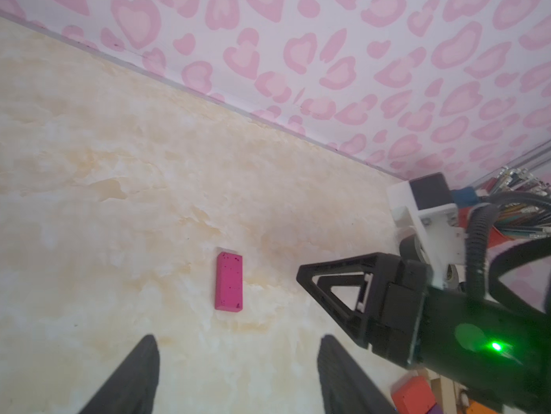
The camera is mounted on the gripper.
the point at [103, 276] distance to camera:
24.3 cm
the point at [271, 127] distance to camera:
51.3 cm
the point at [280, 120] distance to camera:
55.7 cm
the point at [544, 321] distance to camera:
16.4 cm
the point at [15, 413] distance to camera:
17.3 cm
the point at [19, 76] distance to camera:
28.7 cm
